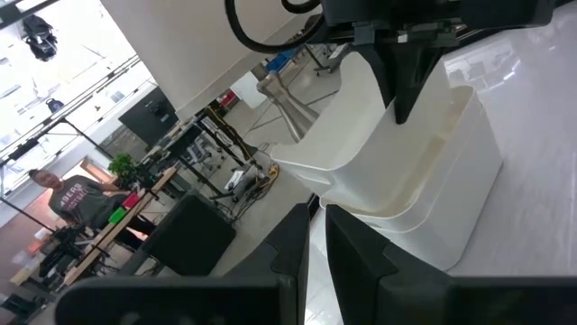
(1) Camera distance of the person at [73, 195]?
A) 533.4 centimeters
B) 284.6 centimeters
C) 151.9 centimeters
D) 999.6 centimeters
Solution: B
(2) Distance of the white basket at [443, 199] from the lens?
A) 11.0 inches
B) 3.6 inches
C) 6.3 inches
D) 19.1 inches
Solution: A
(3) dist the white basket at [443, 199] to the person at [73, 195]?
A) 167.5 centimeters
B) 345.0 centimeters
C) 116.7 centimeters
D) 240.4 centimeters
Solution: B
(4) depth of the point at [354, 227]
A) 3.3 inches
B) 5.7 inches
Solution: A
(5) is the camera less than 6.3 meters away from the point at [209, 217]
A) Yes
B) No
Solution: A
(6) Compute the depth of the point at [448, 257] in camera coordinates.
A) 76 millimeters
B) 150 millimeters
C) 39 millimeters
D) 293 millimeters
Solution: D
